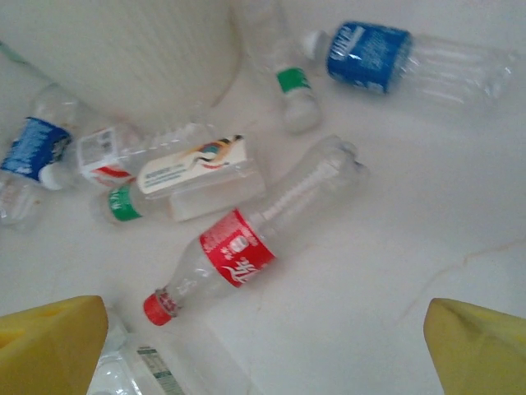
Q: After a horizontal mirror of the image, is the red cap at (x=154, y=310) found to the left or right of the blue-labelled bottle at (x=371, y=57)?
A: right
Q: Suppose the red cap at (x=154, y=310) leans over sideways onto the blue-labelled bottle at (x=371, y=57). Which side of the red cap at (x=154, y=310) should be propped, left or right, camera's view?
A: right
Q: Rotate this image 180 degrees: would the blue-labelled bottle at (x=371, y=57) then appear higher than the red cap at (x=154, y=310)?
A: no
